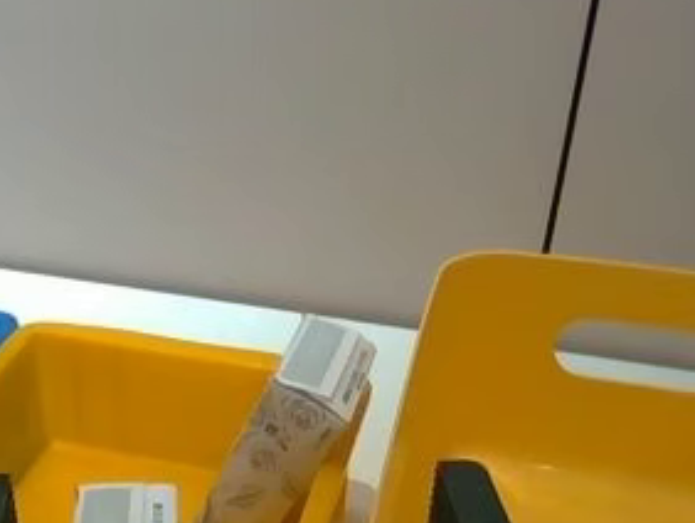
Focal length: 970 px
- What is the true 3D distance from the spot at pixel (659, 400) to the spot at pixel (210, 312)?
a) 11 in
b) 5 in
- a
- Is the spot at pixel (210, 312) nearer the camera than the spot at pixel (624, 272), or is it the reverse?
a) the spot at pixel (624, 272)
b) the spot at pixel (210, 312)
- a
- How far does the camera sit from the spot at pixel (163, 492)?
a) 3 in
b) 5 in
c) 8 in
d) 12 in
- d
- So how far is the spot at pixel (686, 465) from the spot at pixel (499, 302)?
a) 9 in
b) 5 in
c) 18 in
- b
